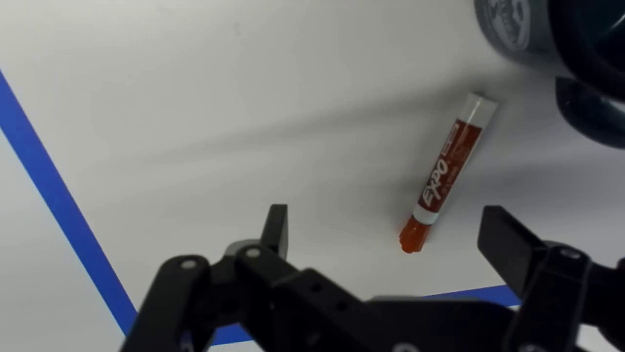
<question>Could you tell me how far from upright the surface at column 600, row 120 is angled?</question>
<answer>Around 18°.</answer>
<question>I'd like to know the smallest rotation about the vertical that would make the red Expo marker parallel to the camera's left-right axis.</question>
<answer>Around 71°.</answer>
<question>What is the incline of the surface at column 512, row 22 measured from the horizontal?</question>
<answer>Around 86°.</answer>
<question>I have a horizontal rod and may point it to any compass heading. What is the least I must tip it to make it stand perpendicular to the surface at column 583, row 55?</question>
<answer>Around 86°.</answer>
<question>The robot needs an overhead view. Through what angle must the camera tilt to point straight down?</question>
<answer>Around 25°.</answer>
